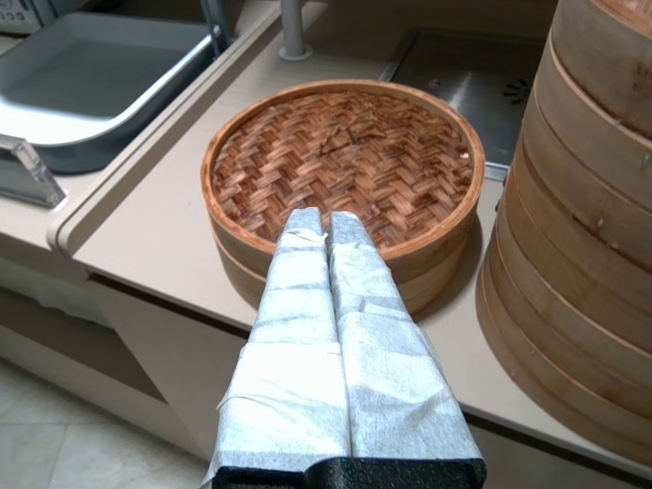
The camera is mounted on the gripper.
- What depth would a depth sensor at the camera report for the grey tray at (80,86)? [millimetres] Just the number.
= 802
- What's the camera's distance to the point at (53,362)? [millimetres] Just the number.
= 1184
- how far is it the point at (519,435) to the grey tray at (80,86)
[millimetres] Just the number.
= 826
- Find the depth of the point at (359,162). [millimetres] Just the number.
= 465
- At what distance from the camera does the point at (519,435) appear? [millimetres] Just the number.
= 435
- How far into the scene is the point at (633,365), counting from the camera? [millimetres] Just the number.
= 318
